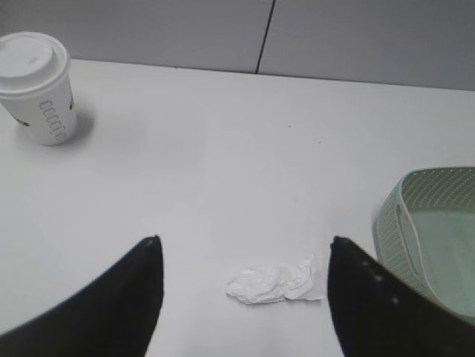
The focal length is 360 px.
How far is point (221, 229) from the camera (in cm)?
43.3
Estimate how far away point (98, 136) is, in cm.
47.8
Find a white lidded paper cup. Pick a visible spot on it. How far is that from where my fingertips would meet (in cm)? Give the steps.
Where the fingertips would meet: at (246, 266), depth ≈ 12.0 cm
White lidded paper cup: at (38, 88), depth ≈ 36.4 cm
Ahead = object depth - fingertip depth = 36.4 - 12.0 = 24.4 cm
Right of the fingertips ≈ -20.1 cm
Down from the fingertips ≈ -11.1 cm
Straight-line distance = √(ahead² + right² + down²) = √(24.4² + (-20.1)² + (-11.1)²) = 33.5 cm
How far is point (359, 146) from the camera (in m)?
0.533
